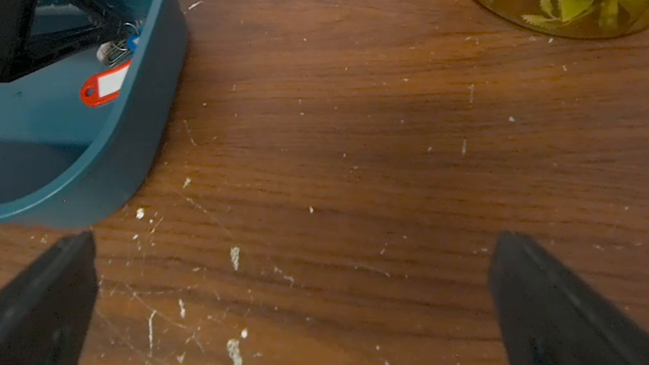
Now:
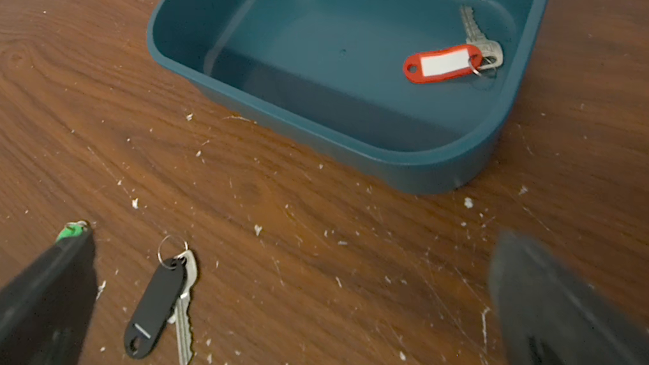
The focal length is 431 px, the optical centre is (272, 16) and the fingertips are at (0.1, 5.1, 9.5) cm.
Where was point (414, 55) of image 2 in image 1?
[91, 78]
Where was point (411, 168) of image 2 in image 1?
[50, 203]
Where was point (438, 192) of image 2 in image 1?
[110, 214]
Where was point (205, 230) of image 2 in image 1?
out of view
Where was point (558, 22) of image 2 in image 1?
[218, 14]
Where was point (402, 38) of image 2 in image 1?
[80, 64]
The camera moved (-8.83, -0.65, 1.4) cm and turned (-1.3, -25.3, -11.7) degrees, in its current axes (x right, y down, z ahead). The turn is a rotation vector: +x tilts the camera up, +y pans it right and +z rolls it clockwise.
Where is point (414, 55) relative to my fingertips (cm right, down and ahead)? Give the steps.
In image 1: (91, 78)
Lens distortion: small
With the camera's turn undone = (91, 78) rotated by (1.3, 25.3, 11.7) degrees = (283, 47)
Parallax in x = 283 - 414 = -131 px
Pixels from centre = 283 - 272 = 11 px
Depth = (focal length * move right - pixels from centre * move ahead) / parallax = (431 * (-8.83) - 11 * 1.4) / (-131) = (-3805.73 - 15.4) / (-131) = -3821.13 / (-131) = 29.2 cm
Right of the camera = (x - centre x) * depth / focal length = (414 - 272) * 29.2 / 431 = 9.6 cm
Down from the camera = (y - centre y) * depth / focal length = (55 - 16) * 29.2 / 431 = 2.6 cm
From the fingertips = (right, down, depth) - fingertips = (9.6, 2.6, 29.2) - (0.1, 5.1, 9.5) = (9.5, -2.5, 19.7) cm
Between the fingers? no
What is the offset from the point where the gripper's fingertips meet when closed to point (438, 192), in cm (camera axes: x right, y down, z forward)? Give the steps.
In image 1: (110, 214)
Lens distortion: small
With the camera's turn undone = (110, 214) rotated by (1.3, 25.3, 11.7) degrees = (275, 172)
Parallax in x = 275 - 438 = -163 px
Pixels from centre = 275 - 272 = 3 px
Depth = (focal length * move right - pixels from centre * move ahead) / parallax = (431 * (-8.83) - 3 * 1.4) / (-163) = (-3805.73 - 4.2) / (-163) = -3809.93 / (-163) = 23.4 cm
Right of the camera: about 9.0 cm
Down from the camera: about 8.9 cm
From the fingertips = (right, down, depth) - fingertips = (9.0, 8.9, 23.4) - (0.1, 5.1, 9.5) = (8.9, 3.8, 13.9) cm
Between the fingers? no
